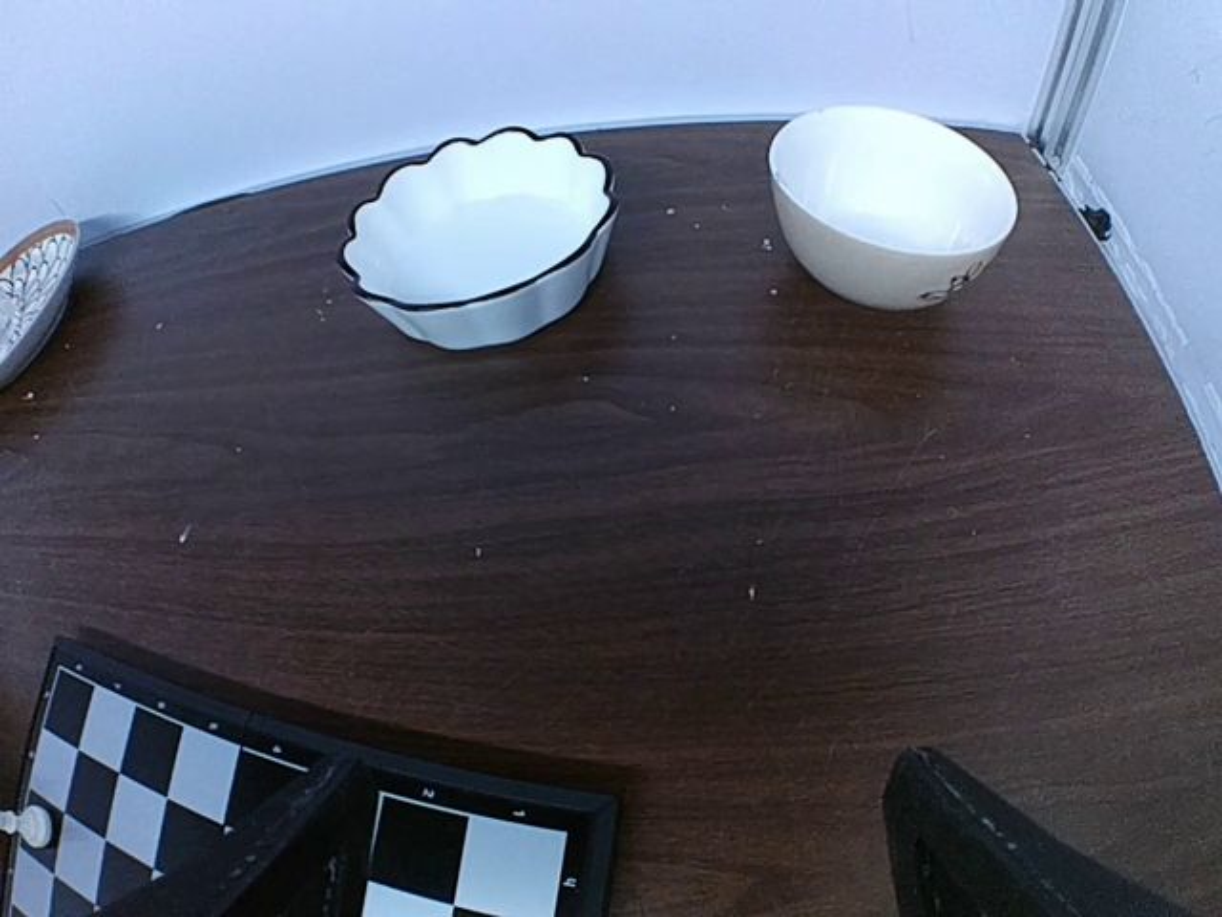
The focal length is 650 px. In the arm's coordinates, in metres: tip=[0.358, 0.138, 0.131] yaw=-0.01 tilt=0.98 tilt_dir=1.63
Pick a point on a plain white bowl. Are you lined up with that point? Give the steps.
Plain white bowl: at (478, 247)
Where the gripper would land, going straight down: (670, 811)
Offset right in the picture ~ -0.090 m
Offset up in the picture ~ 0.269 m
Picture right, in the arm's axes = (cos(yaw), sin(yaw)) = (cos(-0.01), sin(-0.01)) = (1.000, -0.010)
Picture up, in the arm's axes = (-sin(yaw), cos(yaw)) = (0.010, 1.000)
Move = offset right * picture right + offset up * picture up = -0.090 * (1.000, -0.010) + 0.269 * (0.010, 1.000) = (-0.087, 0.270) m
Goal = tip + move = (0.358, 0.138) + (-0.087, 0.270) = (0.271, 0.408) m
Length of the move = sqrt((-0.087)**2 + 0.270**2) = 0.284 m
Lined up (within 0.02 m)? 0.284 >= 0.02, so no
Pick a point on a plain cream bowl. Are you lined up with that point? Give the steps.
Plain cream bowl: at (898, 209)
Where the gripper would land, going straight down: (670, 811)
Offset right in the picture ~ 0.134 m
Offset up in the picture ~ 0.265 m
Picture right, in the arm's axes = (cos(yaw), sin(yaw)) = (cos(-0.01), sin(-0.01)) = (1.000, -0.010)
Picture up, in the arm's axes = (-sin(yaw), cos(yaw)) = (0.010, 1.000)
Move = offset right * picture right + offset up * picture up = 0.134 * (1.000, -0.010) + 0.265 * (0.010, 1.000) = (0.137, 0.264) m
Goal = tip + move = (0.358, 0.138) + (0.137, 0.264) = (0.495, 0.402) m
Length of the move = sqrt(0.137**2 + 0.264**2) = 0.297 m
Lined up (within 0.02 m)? 0.297 >= 0.02, so no
